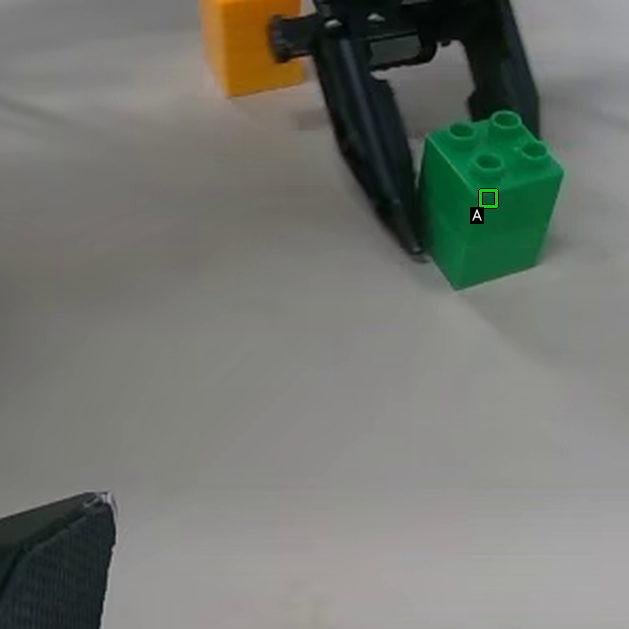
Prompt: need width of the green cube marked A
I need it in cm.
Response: 4.1 cm

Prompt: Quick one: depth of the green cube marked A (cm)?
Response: 23.1 cm

